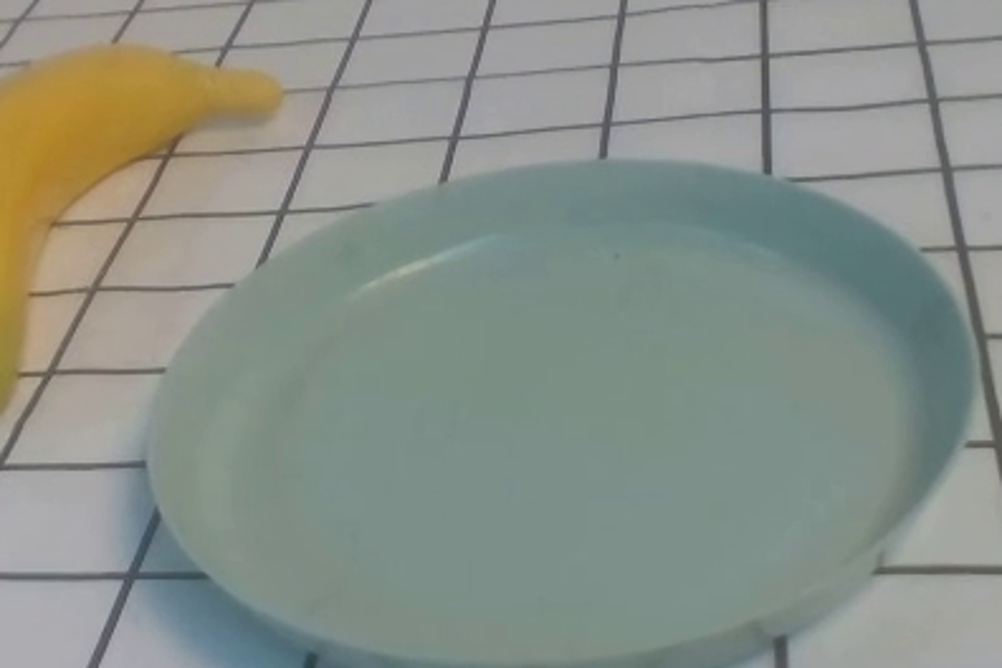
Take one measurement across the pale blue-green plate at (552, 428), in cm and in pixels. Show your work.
Real size ≈ 18.6 cm
Edges: (153, 478), (974, 379)
Size in the image = sqrt((974 - 153)^2 + (478 - 379)^2) = 827 px
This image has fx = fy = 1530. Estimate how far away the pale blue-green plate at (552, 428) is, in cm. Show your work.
Distance from the camera = focal length * real size / size in the image = 1530 * 18.6 / 827 = 34.4 cm
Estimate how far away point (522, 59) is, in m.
0.533
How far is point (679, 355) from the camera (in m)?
0.384
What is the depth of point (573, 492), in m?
0.351
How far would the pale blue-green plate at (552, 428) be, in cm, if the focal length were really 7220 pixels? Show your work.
Distance from the camera = focal length * real size / size in the image = 7220 * 18.6 / 827 = 162.4 cm
